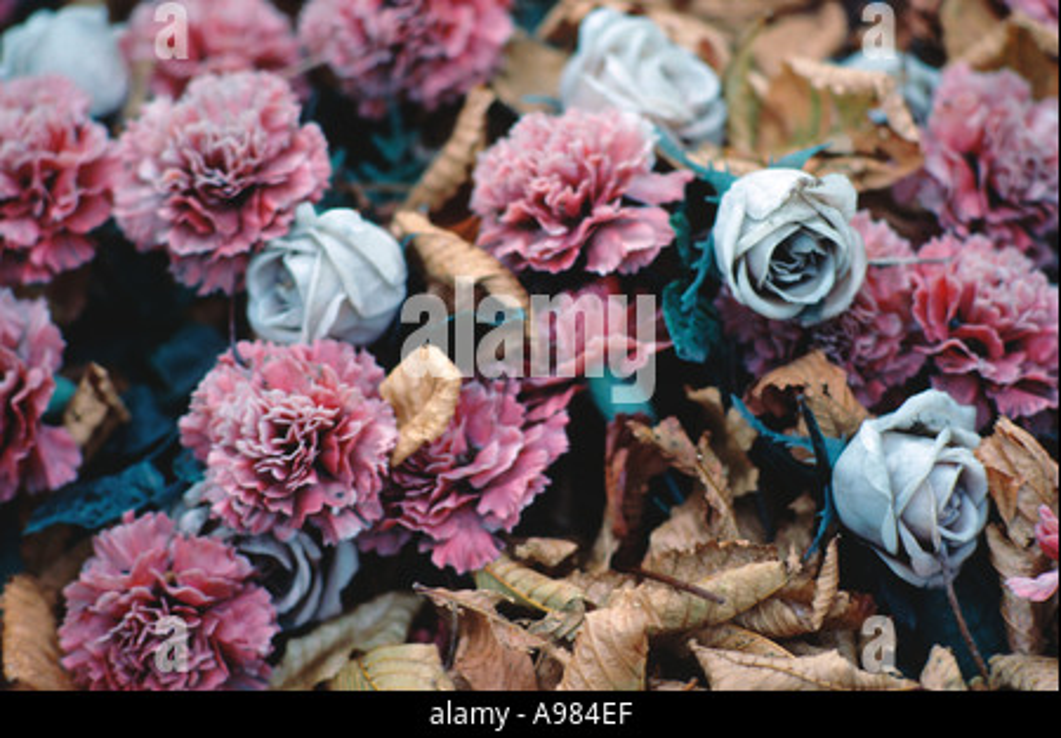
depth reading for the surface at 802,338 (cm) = 52.3
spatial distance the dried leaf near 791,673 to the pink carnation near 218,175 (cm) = 25.2
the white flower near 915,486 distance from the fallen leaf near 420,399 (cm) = 15.9
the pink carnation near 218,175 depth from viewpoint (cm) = 52.2
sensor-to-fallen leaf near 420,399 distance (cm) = 49.6
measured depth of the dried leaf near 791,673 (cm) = 44.7
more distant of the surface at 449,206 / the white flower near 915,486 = surface at 449,206
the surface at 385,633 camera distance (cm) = 51.3
